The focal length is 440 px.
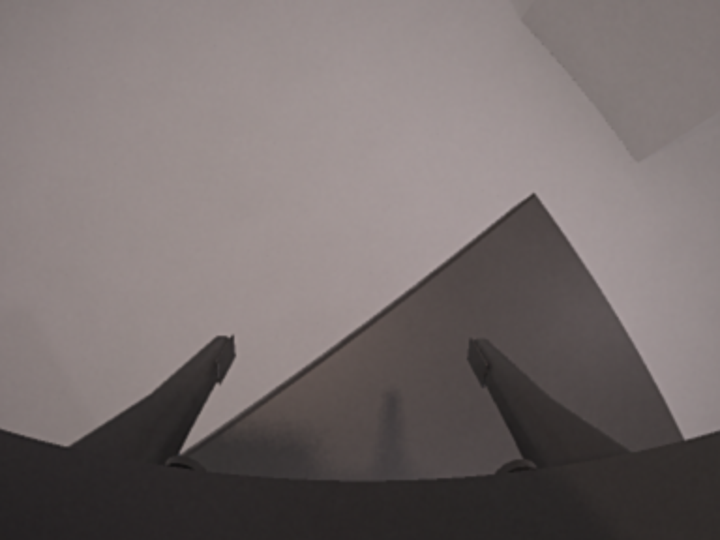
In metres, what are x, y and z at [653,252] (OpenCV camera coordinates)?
(0.953, -0.048, 1.204)

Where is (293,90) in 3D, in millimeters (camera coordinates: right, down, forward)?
(-171, -458, 1050)

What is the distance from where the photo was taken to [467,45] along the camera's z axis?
1.22 meters

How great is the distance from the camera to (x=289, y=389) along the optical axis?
0.20m

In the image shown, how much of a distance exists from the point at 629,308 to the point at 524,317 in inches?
45.05

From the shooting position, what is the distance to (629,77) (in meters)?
1.11

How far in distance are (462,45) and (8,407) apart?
157.8 centimetres

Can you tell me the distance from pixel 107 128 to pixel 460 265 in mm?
1029

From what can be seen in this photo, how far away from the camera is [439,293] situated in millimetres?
227

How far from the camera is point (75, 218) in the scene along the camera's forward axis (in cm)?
86.3

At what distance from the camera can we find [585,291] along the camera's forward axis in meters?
0.25

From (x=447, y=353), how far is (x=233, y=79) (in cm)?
103.1

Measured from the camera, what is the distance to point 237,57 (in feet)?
3.41

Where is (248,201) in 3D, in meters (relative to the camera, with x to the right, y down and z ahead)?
(-0.253, -0.154, 0.962)

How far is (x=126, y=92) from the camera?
95.3cm

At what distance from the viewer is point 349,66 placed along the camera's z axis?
110.4cm
